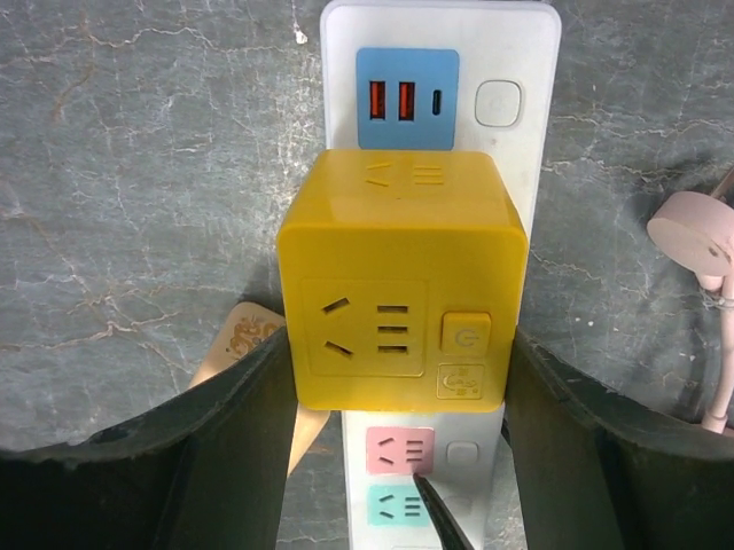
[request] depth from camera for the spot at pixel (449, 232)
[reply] About 11.0 cm.
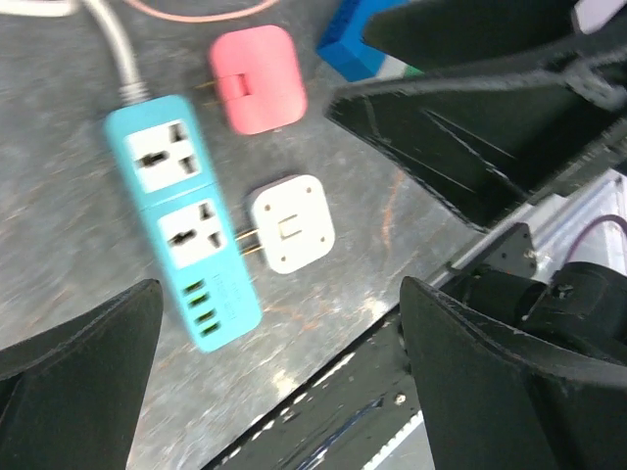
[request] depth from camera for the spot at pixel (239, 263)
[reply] About 27.3 cm.
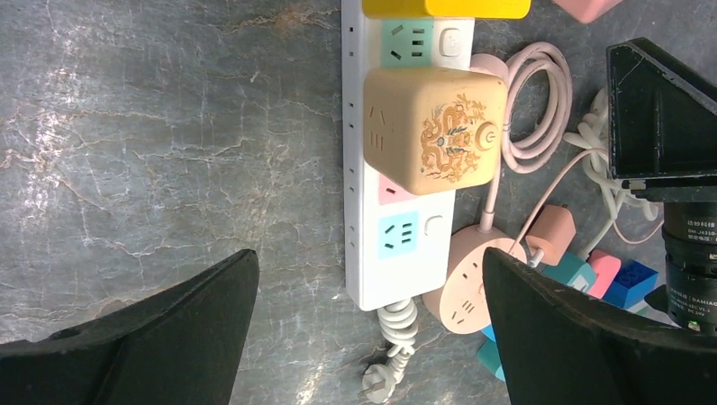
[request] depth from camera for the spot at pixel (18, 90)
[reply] About 18.2 cm.
